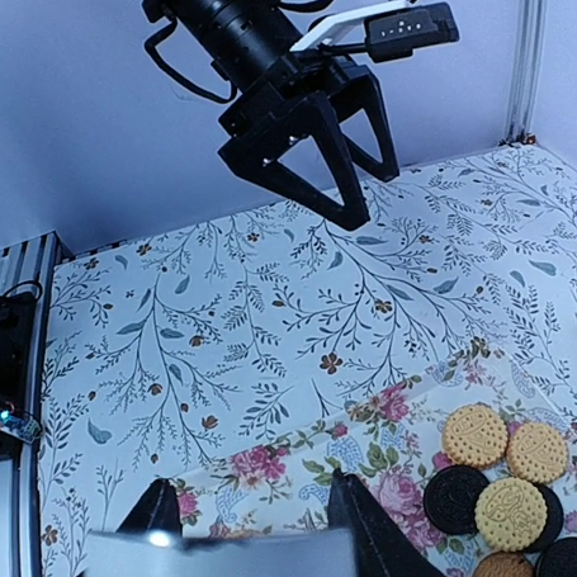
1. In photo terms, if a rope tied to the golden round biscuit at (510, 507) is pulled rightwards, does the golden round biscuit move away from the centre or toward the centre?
Away from the centre
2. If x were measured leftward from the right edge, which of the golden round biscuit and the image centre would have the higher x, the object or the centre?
The centre
